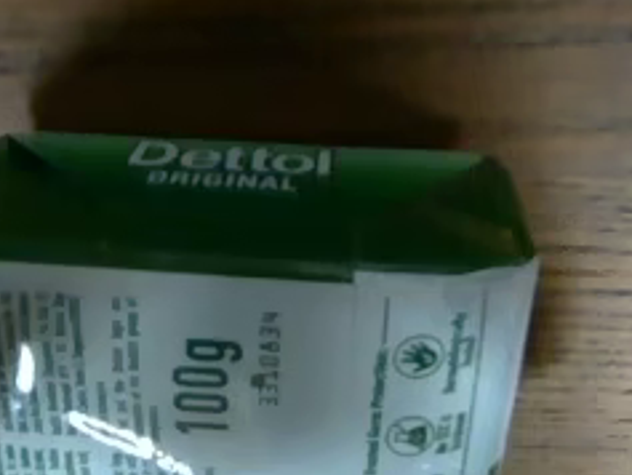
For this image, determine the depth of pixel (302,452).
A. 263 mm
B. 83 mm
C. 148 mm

B.

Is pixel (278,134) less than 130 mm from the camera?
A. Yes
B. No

A.

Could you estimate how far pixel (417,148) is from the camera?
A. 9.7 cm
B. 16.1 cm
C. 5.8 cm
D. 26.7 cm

A.

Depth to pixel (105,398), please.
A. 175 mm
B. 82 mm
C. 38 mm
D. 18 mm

B.

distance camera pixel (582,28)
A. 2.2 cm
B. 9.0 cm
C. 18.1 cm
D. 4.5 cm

B.

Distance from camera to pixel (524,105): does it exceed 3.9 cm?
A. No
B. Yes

B.

